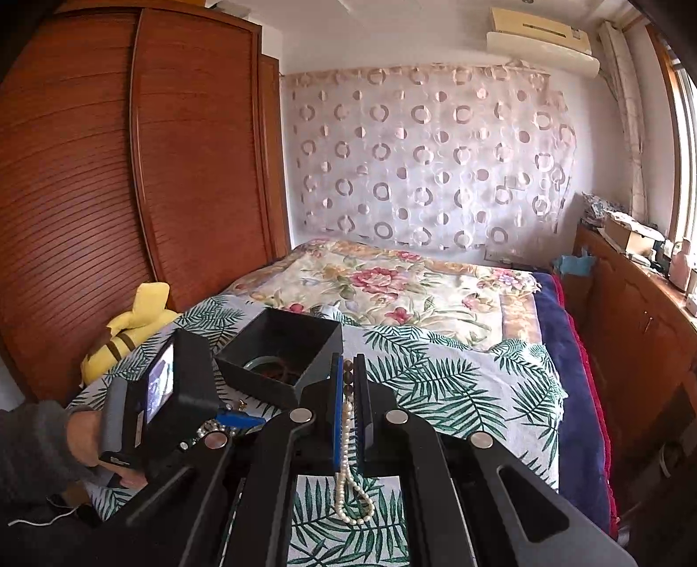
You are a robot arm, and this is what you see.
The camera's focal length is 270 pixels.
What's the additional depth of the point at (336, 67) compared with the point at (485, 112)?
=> 0.240 meters
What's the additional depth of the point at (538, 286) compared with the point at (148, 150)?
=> 0.384 meters
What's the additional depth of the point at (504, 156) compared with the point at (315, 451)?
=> 1.497 meters
